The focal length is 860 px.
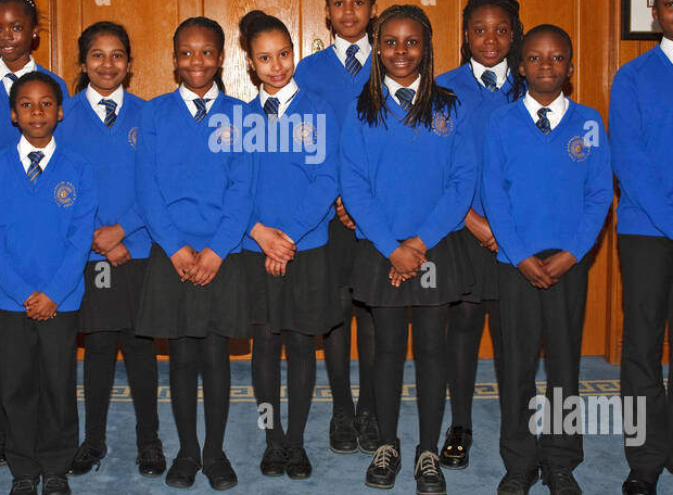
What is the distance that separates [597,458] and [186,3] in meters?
3.15

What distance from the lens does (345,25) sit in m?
3.40

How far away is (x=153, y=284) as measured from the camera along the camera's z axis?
2.95m

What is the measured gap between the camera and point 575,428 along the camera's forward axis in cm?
313

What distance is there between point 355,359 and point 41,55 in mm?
2518

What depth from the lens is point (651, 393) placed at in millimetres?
3217

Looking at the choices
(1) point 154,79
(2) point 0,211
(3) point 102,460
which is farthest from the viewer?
(1) point 154,79

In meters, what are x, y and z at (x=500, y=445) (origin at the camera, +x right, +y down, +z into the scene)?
(0.58, 0.70, 3.18)

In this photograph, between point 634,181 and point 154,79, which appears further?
point 154,79

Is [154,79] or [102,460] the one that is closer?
[102,460]

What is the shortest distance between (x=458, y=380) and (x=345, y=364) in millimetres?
511

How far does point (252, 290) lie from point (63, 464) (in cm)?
90

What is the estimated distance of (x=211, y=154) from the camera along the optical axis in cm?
291

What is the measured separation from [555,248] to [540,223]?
0.10 m

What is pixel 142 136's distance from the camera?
295 cm

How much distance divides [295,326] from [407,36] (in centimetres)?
108

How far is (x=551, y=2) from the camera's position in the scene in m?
4.97

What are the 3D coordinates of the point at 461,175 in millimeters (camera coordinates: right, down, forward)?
(427, -253, 2990)

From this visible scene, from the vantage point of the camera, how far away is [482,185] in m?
3.04

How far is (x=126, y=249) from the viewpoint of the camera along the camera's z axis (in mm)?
3120

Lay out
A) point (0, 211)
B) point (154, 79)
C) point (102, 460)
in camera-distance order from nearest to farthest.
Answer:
point (0, 211) < point (102, 460) < point (154, 79)

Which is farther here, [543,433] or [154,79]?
[154,79]

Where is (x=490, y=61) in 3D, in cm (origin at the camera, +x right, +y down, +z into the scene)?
(59, -72, 333)
